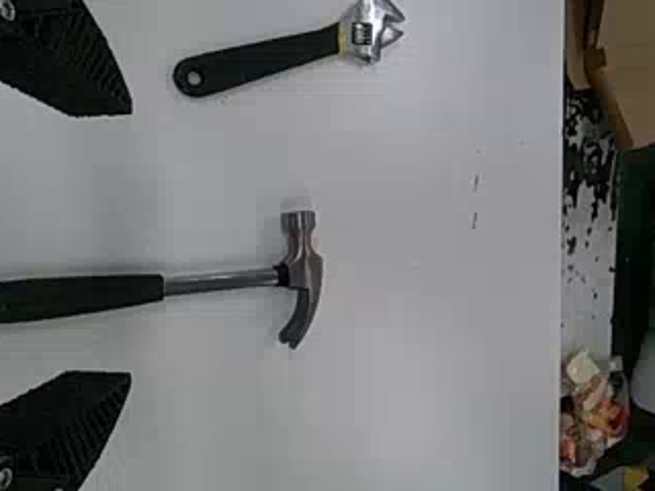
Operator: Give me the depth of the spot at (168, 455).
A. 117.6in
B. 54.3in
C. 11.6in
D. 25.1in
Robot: C. 11.6in
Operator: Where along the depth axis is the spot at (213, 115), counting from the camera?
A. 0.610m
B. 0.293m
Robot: B. 0.293m
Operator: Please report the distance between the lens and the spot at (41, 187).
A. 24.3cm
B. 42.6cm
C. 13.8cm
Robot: A. 24.3cm
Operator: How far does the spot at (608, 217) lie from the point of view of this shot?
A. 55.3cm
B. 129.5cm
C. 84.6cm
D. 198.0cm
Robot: D. 198.0cm
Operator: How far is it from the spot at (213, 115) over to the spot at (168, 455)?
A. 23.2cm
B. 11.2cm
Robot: A. 23.2cm
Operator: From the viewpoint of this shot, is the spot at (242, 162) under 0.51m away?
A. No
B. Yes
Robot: B. Yes
